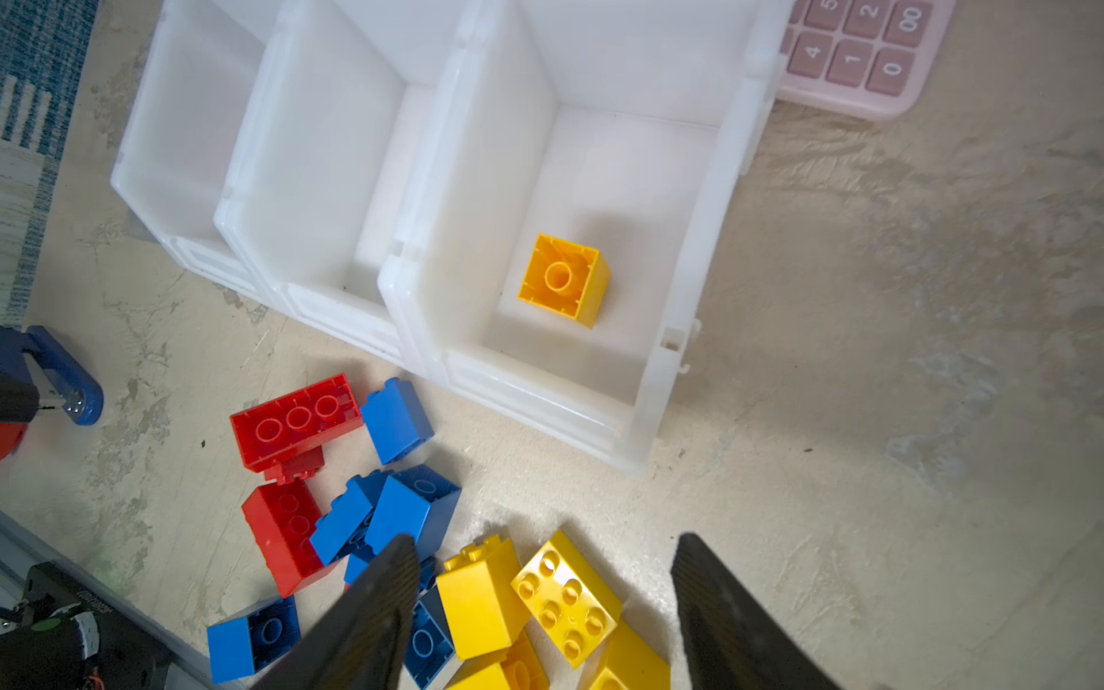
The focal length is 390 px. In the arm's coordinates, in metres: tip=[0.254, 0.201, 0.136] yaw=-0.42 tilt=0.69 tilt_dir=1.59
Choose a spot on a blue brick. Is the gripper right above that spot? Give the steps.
Blue brick: at (393, 413)
Where the gripper would land: (617, 473)
Offset right in the picture ≈ -0.134 m
Offset up in the picture ≈ 0.030 m
Picture right, in the arm's axes = (cos(yaw), sin(yaw)) = (cos(-0.42), sin(-0.42)) = (0.913, -0.408)
Picture up, in the arm's axes = (-sin(yaw), cos(yaw)) = (0.408, 0.913)
Move = offset right × picture right + offset up × picture up = -0.134 × (0.913, -0.408) + 0.030 × (0.408, 0.913) = (-0.110, 0.082) m
Goal = tip + move = (0.254, 0.201) + (-0.110, 0.082) = (0.144, 0.283) m
Distance to move = √((-0.110)² + 0.082²) = 0.137 m
Lined up (within 0.02 m)? 0.137 ≥ 0.02, so no
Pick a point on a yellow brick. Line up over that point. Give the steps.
Yellow brick: at (572, 602)
Where the gripper would land: (617, 473)
Offset right in the picture ≈ -0.020 m
Offset up in the picture ≈ -0.055 m
Picture right, in the arm's axes = (cos(yaw), sin(yaw)) = (cos(-0.42), sin(-0.42)) = (0.913, -0.408)
Picture up, in the arm's axes = (-sin(yaw), cos(yaw)) = (0.408, 0.913)
Move = offset right × picture right + offset up × picture up = -0.020 × (0.913, -0.408) + (-0.055) × (0.408, 0.913) = (-0.041, -0.042) m
Goal = tip + move = (0.254, 0.201) + (-0.041, -0.042) = (0.213, 0.159) m
Distance to move = √((-0.041)² + (-0.042)²) = 0.059 m
Already lined up (within 0.02 m)? 0.059 ≥ 0.02, so no
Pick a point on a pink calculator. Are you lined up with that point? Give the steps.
Pink calculator: at (860, 49)
Where the gripper would land: (617, 473)
Offset right in the picture ≈ 0.119 m
Offset up in the picture ≈ 0.181 m
Picture right, in the arm's axes = (cos(yaw), sin(yaw)) = (cos(-0.42), sin(-0.42)) = (0.913, -0.408)
Picture up, in the arm's axes = (-sin(yaw), cos(yaw)) = (0.408, 0.913)
Move = offset right × picture right + offset up × picture up = 0.119 × (0.913, -0.408) + 0.181 × (0.408, 0.913) = (0.182, 0.117) m
Goal = tip + move = (0.254, 0.201) + (0.182, 0.117) = (0.436, 0.318) m
Distance to move = √(0.182² + 0.117²) = 0.216 m
Lined up (within 0.02 m)? 0.216 ≥ 0.02, so no
